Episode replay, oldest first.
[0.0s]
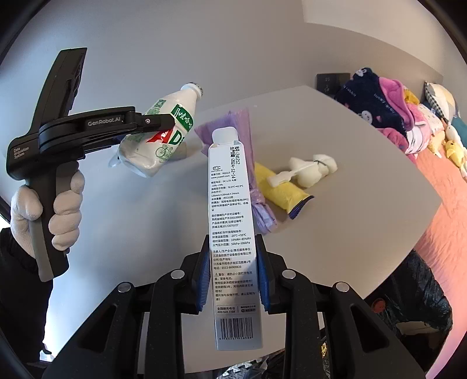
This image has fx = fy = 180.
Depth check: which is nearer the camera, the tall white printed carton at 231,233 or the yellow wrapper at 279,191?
tall white printed carton
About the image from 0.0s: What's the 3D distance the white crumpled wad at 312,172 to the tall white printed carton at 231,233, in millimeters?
167
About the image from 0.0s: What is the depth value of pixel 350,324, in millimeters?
42
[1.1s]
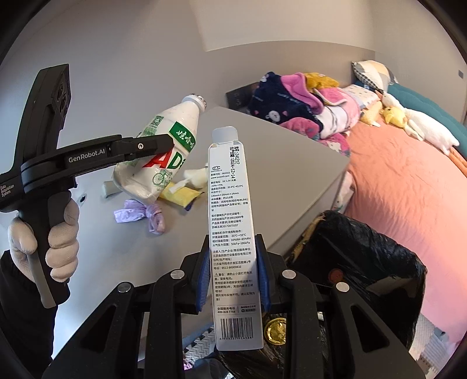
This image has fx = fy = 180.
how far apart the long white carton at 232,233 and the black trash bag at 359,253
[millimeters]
380
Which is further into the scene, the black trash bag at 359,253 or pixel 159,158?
black trash bag at 359,253
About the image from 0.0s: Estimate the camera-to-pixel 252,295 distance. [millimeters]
88
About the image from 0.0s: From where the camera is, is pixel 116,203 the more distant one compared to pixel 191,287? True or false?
True.
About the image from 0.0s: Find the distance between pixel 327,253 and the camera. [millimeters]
181
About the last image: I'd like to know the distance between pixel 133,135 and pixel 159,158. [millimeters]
425
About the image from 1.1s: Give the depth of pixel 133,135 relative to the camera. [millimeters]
471
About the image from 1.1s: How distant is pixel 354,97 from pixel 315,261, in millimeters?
1103
